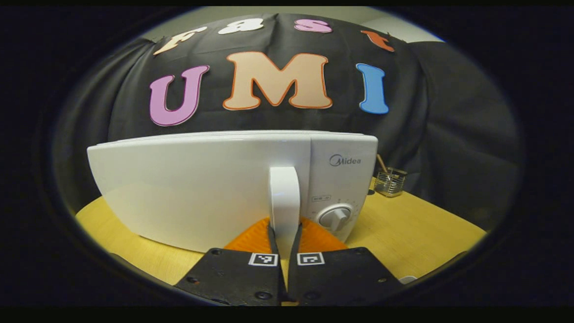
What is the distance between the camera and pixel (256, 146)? Depth: 115 mm.
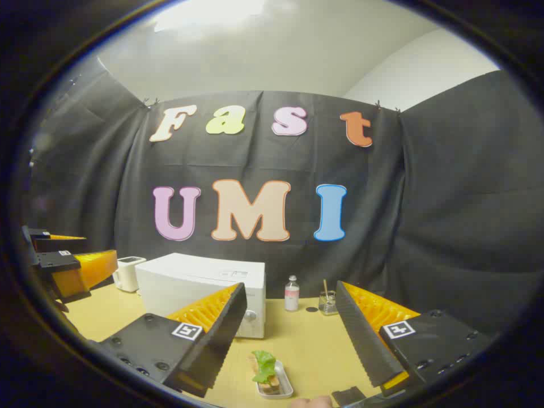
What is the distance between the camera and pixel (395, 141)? Depth: 821 mm.
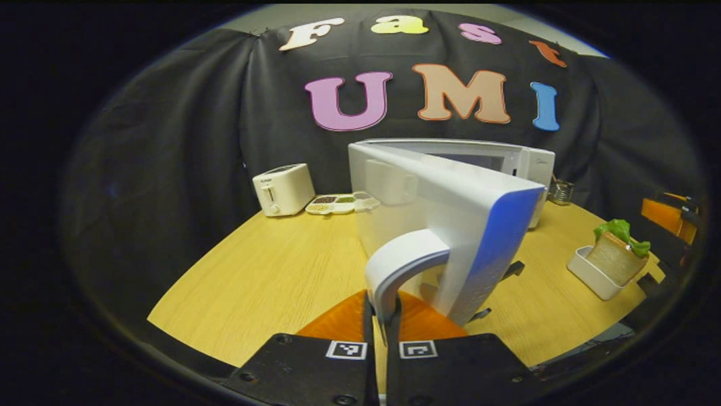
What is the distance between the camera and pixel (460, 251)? Depth: 91 mm.
